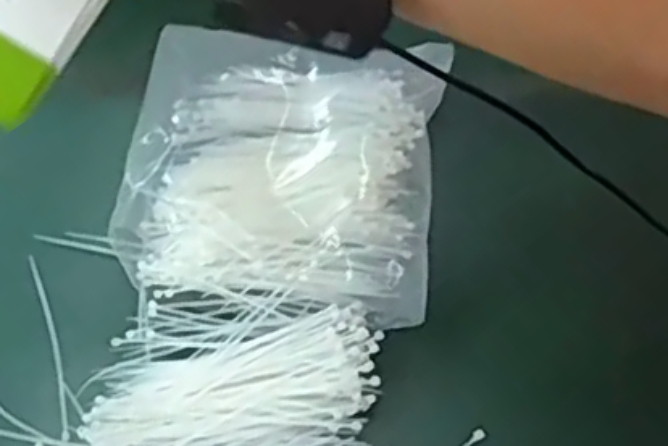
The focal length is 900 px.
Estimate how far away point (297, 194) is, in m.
0.532
